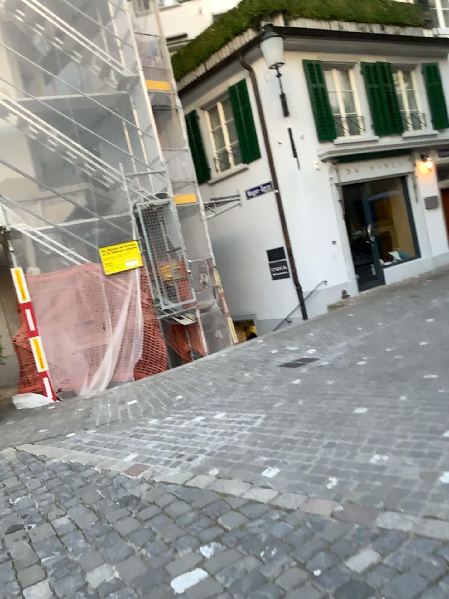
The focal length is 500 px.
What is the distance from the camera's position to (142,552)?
102 inches

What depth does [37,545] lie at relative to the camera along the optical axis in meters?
2.88

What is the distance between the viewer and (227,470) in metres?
3.37

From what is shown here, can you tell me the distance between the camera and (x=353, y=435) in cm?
345

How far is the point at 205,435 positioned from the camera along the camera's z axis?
415 centimetres

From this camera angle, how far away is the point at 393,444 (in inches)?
124

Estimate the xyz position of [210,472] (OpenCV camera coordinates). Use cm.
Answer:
(-9, 123, 339)

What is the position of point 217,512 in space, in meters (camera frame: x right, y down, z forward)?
(-0.03, 1.25, 2.84)

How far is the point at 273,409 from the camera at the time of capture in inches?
173

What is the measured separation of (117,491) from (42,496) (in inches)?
25.0

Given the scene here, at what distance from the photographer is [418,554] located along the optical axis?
209 cm

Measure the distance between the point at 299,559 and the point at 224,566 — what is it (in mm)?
353

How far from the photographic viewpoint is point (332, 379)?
4.91 m

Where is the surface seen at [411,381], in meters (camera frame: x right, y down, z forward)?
(1.64, 0.77, 4.33)

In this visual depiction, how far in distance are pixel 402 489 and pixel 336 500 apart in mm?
348
